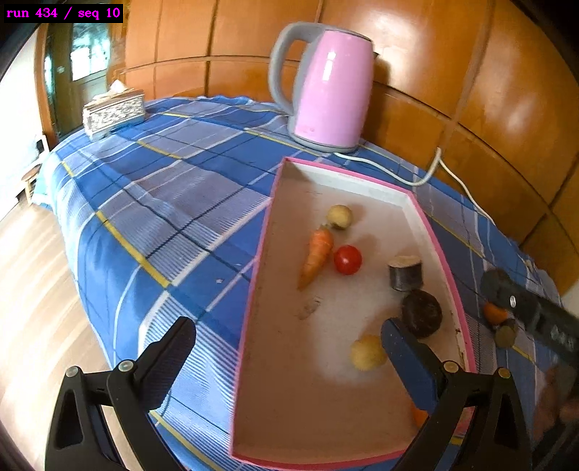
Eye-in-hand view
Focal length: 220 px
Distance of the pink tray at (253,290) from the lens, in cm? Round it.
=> 14 cm.
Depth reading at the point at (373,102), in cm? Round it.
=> 42 cm.
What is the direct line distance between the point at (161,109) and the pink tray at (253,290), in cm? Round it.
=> 68 cm.
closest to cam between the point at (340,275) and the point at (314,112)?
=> The point at (340,275).
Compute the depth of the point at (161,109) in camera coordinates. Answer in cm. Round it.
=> 50 cm.
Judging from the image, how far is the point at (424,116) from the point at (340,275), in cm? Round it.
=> 47 cm.
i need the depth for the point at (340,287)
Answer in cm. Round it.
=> 19 cm.
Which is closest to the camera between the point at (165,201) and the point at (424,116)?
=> The point at (165,201).
